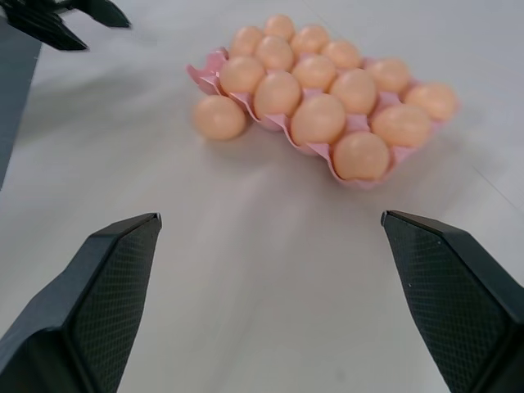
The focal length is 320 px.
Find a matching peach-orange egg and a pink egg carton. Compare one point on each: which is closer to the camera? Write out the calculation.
Matching peach-orange egg: at (361, 155), depth ≈ 21.8 cm
Pink egg carton: at (206, 77), depth ≈ 28.3 cm
Comparison: 21.8 < 28.3
Closer to the camera: matching peach-orange egg
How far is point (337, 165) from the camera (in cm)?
22.9
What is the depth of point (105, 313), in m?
0.065
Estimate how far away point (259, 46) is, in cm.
27.9
